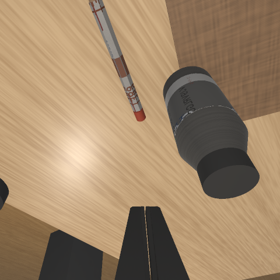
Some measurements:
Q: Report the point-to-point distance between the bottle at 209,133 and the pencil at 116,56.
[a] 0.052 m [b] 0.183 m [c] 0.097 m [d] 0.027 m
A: c
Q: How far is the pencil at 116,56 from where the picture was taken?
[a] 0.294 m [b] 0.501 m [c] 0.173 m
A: c
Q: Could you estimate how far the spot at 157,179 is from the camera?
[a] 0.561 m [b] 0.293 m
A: b
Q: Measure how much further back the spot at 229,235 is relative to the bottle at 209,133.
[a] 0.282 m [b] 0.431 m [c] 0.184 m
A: a
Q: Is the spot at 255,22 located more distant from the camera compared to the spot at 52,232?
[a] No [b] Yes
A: a
